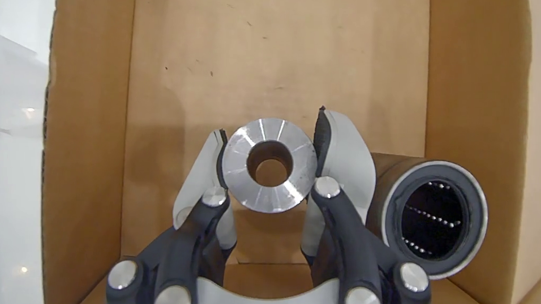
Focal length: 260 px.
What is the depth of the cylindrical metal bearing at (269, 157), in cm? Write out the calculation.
True size: about 4.2 cm
Edge pixels: (269, 118), (269, 213)
Apparent size = 213 - 118 = 95 px
Distance = focal length * true size / apparent size = 260 * 4.2 / 95 = 11.5 cm
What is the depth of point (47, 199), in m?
0.093
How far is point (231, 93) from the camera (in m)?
0.164
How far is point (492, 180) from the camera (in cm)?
13.2
